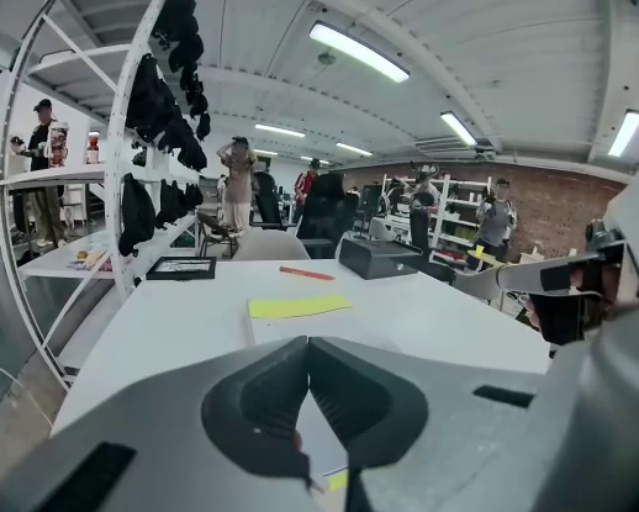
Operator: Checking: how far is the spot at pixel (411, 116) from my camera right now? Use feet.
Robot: The camera is 9.4 feet from the spot at pixel (411, 116).
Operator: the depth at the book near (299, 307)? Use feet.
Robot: The camera is 1.0 feet from the book near (299, 307).
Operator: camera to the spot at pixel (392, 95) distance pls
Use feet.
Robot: 7.7 feet.
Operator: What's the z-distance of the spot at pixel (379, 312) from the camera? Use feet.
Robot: I'd estimate 1.1 feet.
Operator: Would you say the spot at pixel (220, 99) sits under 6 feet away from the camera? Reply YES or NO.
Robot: NO
